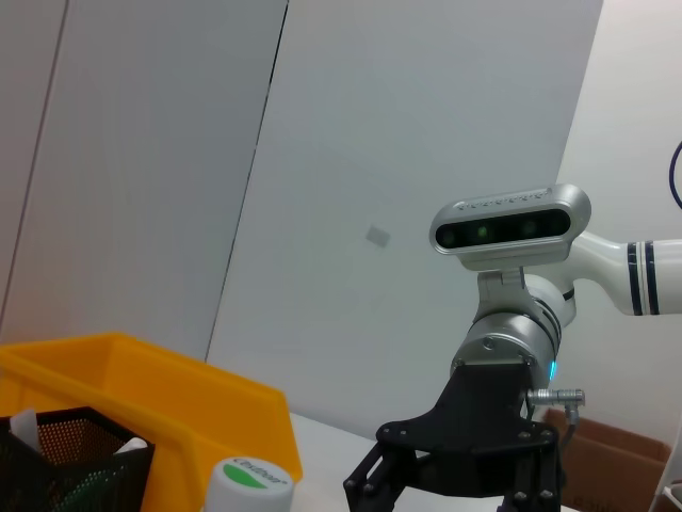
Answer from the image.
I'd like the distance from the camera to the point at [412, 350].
The camera is 86.8 centimeters from the point at [412, 350].

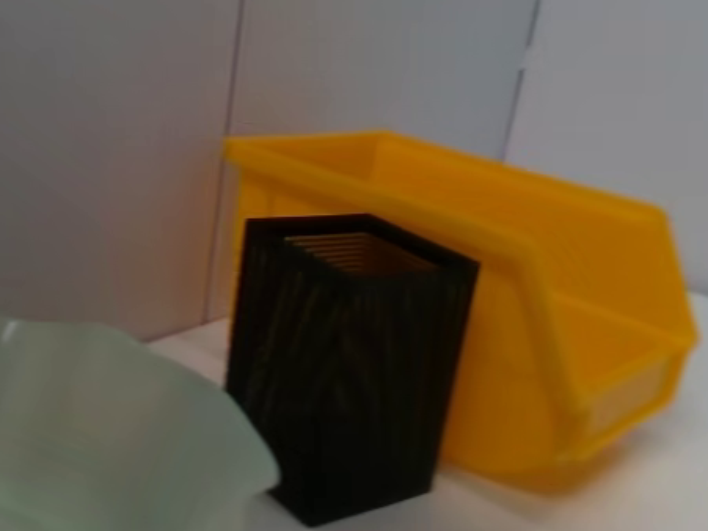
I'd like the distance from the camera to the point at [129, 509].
The camera is 35.7 centimeters from the point at [129, 509].

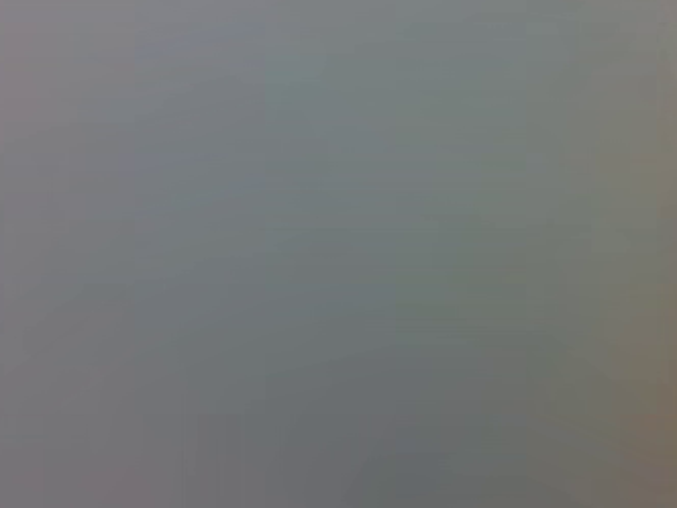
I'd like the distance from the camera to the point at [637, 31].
The camera is 35.6 centimeters from the point at [637, 31].

